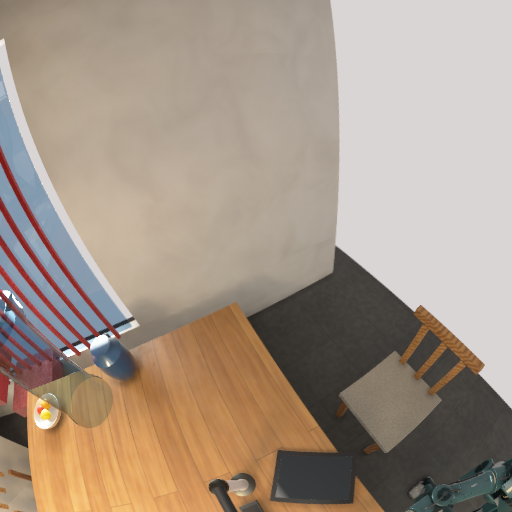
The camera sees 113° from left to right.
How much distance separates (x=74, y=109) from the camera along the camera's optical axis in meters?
0.893

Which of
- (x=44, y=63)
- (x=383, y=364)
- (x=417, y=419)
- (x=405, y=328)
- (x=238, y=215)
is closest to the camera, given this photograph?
(x=44, y=63)

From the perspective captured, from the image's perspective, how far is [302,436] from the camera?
3.040 feet

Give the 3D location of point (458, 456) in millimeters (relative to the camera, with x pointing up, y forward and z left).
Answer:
(-1464, 1057, -1479)

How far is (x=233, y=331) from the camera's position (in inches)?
55.43

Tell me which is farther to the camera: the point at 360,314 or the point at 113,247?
the point at 360,314

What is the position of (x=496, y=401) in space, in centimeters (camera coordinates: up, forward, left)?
(-121.3, 123.5, -200.6)

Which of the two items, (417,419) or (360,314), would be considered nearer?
(417,419)

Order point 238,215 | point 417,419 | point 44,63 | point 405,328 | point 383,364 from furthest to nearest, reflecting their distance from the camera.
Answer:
1. point 405,328
2. point 238,215
3. point 383,364
4. point 417,419
5. point 44,63

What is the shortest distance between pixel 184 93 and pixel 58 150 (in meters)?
0.714

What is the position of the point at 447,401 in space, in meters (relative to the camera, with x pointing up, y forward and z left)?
(-1.145, 1.415, -1.507)

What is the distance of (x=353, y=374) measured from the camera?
1.802 meters

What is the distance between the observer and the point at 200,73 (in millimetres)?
1092

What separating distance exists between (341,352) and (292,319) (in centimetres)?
54.8

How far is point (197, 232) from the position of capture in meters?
1.641

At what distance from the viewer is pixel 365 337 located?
2.030 m

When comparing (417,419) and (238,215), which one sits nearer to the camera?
(417,419)

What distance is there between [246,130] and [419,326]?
216.2 cm

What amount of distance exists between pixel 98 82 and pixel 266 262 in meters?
1.721

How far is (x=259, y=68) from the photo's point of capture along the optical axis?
1204mm

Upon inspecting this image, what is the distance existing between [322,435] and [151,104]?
1.756 m

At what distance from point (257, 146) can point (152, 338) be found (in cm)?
168.3

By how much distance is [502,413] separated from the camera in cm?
113.6
